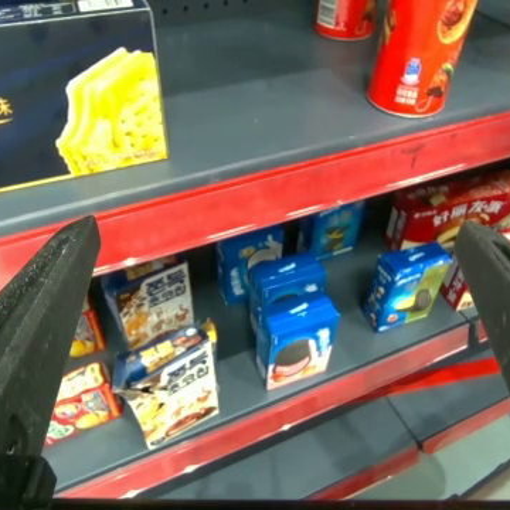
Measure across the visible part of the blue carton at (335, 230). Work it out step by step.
Actual span ≈ 11.3 cm
Opposite edges: (298, 241), (360, 224)
Span in the image = √((360 - 298)² + (241 - 224)²) = 64 px
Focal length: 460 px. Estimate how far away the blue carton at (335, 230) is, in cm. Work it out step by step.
Distance from the camera = focal length × actual span / span in the image = 460 × 11.3 / 64 = 81.2 cm
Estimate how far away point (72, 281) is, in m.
0.10
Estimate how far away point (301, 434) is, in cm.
100.9
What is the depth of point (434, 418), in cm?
105.8
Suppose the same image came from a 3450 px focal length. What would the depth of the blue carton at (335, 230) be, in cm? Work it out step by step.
Distance from the camera = focal length × actual span / span in the image = 3450 × 11.3 / 64 = 609.1 cm
